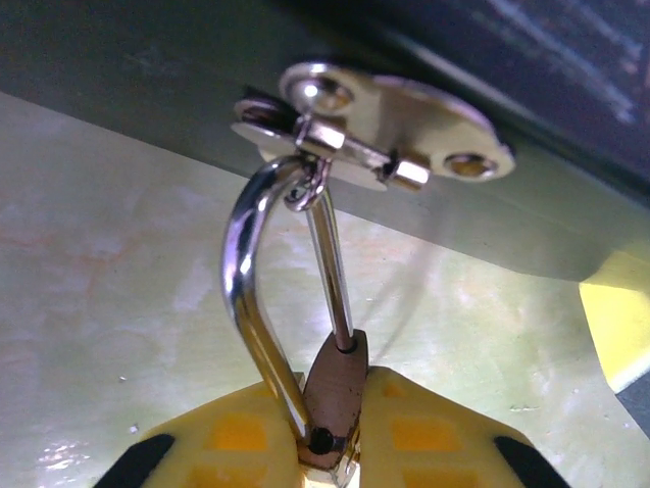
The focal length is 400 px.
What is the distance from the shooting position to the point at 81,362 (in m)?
0.099

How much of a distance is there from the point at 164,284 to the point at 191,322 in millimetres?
12

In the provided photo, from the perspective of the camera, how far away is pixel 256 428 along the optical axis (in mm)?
68

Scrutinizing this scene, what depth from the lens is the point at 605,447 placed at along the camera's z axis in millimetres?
174

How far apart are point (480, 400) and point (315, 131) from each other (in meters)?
0.133

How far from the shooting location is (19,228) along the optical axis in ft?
0.305

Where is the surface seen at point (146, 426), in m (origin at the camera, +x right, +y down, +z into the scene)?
(-0.047, 0.048, 0.105)

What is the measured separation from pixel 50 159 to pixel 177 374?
0.062 m

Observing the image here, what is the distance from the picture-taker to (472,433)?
2.53 inches

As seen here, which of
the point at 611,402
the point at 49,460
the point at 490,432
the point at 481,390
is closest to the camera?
the point at 490,432

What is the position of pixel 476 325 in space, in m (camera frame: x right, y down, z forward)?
(0.054, 0.029, 0.144)

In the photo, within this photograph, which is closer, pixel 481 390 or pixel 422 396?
pixel 422 396

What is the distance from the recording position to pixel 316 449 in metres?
0.073

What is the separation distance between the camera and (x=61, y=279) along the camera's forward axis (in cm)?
9.6

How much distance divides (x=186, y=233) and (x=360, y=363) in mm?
57

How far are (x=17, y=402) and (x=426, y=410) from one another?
94 mm

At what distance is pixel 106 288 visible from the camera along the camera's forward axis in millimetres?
100

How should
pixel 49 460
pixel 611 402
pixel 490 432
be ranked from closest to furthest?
pixel 490 432 → pixel 49 460 → pixel 611 402

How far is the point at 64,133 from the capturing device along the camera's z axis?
95 millimetres

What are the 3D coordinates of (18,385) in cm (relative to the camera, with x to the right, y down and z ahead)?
(-7.3, 3.4, 9.4)

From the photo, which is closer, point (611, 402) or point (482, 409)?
point (482, 409)

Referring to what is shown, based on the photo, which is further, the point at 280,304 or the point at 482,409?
the point at 482,409
